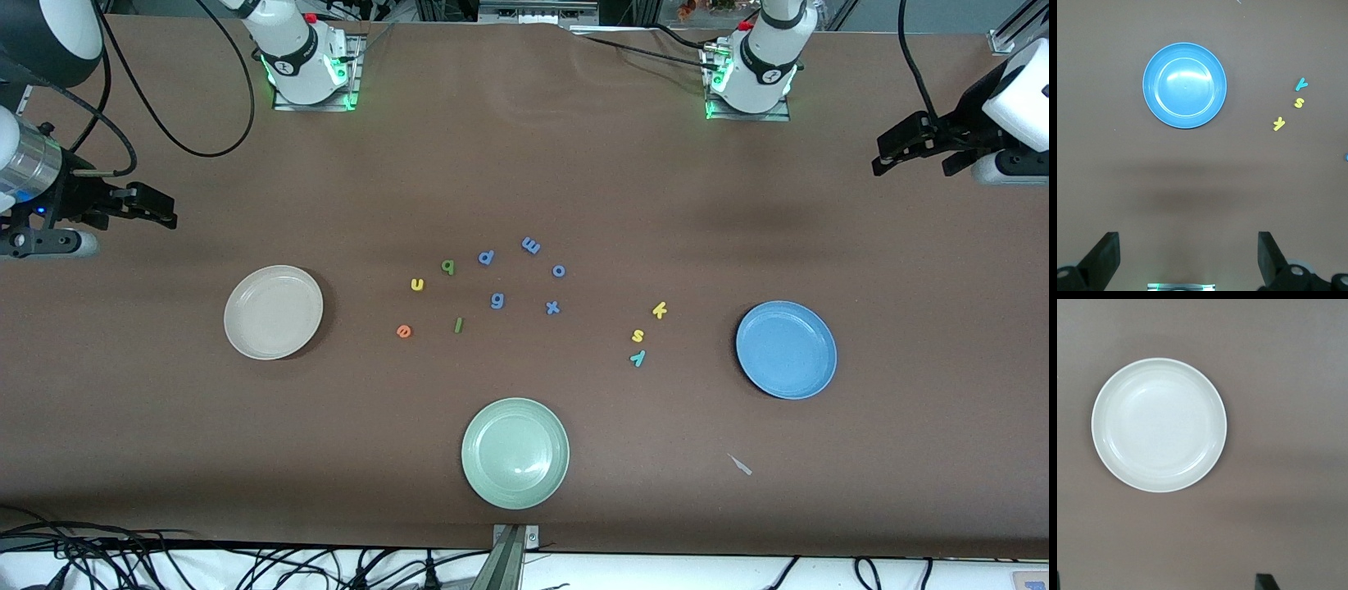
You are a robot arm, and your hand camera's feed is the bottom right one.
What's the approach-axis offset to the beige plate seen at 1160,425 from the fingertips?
Still 353 mm.
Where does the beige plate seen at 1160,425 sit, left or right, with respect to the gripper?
Going by the photo, left.
